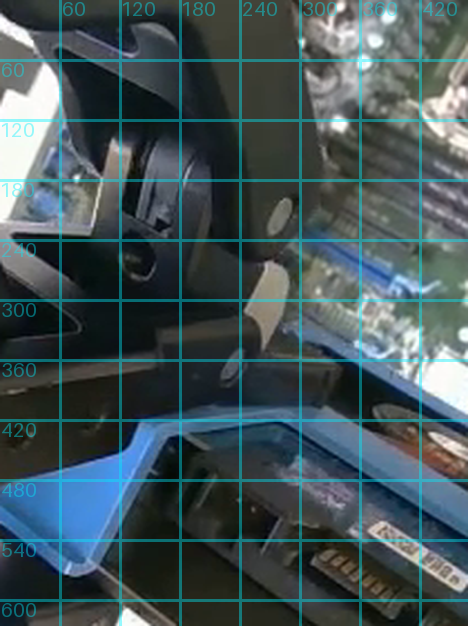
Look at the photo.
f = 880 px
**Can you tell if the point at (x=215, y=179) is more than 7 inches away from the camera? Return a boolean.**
false

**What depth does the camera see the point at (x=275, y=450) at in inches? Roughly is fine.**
5 inches

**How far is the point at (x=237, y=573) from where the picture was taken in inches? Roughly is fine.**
4 inches

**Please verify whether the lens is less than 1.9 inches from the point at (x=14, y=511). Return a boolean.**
false

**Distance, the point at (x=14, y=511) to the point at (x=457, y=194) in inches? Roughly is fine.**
16 inches

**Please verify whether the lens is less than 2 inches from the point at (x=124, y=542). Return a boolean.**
false

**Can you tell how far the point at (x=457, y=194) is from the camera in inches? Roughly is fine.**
19 inches

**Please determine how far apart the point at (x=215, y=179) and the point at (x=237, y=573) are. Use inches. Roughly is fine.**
2 inches

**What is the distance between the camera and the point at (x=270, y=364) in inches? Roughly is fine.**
5 inches

